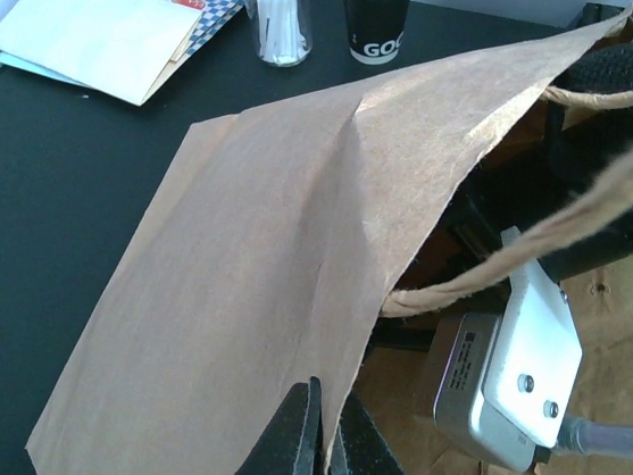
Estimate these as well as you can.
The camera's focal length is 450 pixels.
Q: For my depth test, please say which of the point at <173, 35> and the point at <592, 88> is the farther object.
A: point at <173, 35>
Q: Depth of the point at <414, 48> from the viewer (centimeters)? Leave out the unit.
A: 57.6
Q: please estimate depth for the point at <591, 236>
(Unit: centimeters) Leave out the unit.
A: 16.5
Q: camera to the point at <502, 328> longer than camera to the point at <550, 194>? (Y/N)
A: N
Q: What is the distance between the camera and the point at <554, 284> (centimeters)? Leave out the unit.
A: 16.8
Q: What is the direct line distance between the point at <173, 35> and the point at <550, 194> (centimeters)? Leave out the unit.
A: 53.0
